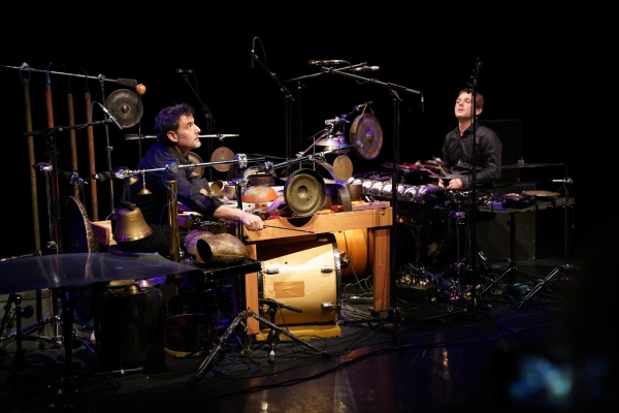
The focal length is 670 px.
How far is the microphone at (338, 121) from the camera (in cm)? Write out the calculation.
Edge pixels: (324, 124), (347, 119)
True span across the view ≈ 21.5 cm
Apparent span = √((347 - 324)² + (124 - 119)²) = 24 px
Depth = focal length · true span / apparent span = 670 · 21.5 / 24 = 600.2 cm
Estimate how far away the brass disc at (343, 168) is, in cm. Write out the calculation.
Edge pixels: (342, 154), (342, 182)
True span across the view ≈ 22.4 cm
Apparent span = 182 - 154 = 28 px
Depth = focal length · true span / apparent span = 670 · 22.4 / 28 = 536.0 cm
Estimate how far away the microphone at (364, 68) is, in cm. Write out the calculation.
Edge pixels: (353, 68), (379, 68)
True span across the view ≈ 20.3 cm
Apparent span = 379 - 353 = 26 px
Depth = focal length · true span / apparent span = 670 · 20.3 / 26 = 523.1 cm
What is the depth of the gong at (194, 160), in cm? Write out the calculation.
Edge pixels: (192, 151), (200, 177)
True span across the view ≈ 25.8 cm
Apparent span = √((200 - 192)² + (177 - 151)²) = 27 px
Depth = focal length · true span / apparent span = 670 · 25.8 / 27 = 640.2 cm
